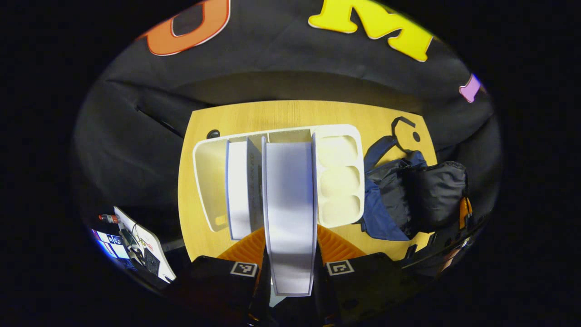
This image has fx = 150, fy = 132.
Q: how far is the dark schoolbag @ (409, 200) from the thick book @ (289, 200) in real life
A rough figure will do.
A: Approximately 498 mm
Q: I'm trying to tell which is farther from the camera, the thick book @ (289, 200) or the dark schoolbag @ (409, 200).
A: The dark schoolbag
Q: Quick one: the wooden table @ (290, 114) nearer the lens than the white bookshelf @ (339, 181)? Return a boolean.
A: False
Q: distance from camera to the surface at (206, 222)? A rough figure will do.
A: Approximately 371 mm
